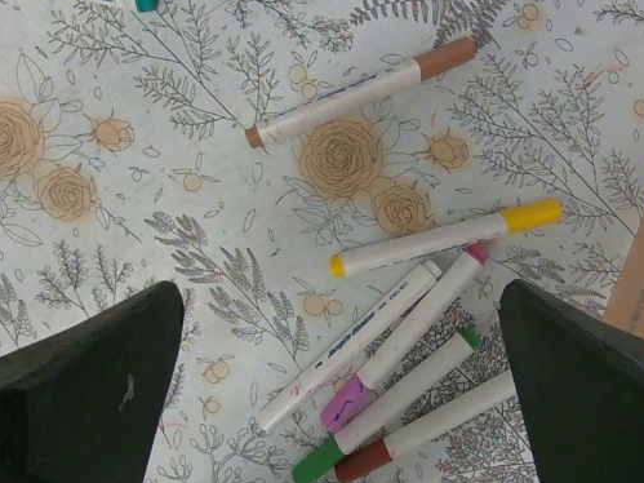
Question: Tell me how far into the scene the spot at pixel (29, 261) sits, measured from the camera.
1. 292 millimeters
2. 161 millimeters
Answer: 1. 292 millimeters

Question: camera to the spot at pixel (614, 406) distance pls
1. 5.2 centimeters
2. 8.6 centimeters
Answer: 2. 8.6 centimeters

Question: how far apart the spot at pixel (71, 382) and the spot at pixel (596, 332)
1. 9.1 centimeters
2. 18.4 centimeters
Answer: 1. 9.1 centimeters

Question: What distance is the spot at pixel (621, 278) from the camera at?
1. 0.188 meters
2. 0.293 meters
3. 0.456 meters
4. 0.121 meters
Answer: 2. 0.293 meters

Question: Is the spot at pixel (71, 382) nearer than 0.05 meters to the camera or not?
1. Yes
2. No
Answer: 2. No

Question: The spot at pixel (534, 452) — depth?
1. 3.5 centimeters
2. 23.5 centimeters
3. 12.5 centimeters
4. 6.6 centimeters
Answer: 3. 12.5 centimeters

